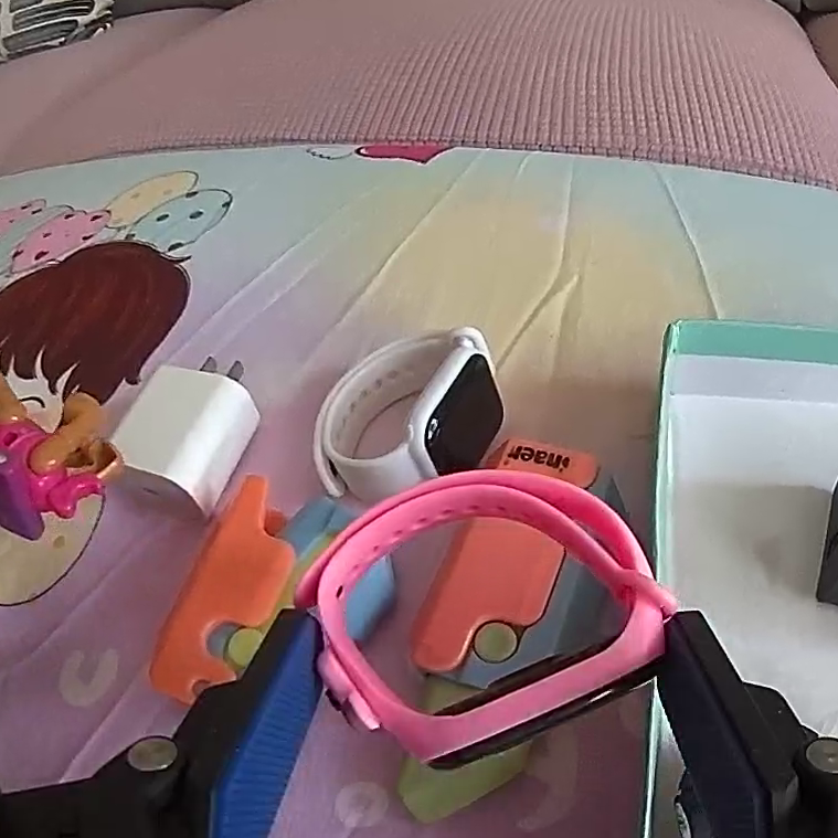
Measure the width of the pink watch at pixel (547, 504) from the image. In mm, please. Answer: The estimated width of the pink watch at pixel (547, 504) is 60 millimetres.
